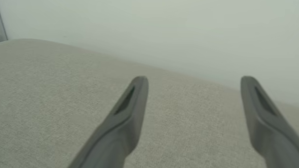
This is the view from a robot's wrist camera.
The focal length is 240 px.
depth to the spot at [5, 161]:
31.1 cm
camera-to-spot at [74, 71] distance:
50.0 cm
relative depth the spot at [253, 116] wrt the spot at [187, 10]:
-50.3 cm
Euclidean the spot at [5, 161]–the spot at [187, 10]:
47.1 cm
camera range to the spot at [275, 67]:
53.1 cm
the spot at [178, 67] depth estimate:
67.5 cm
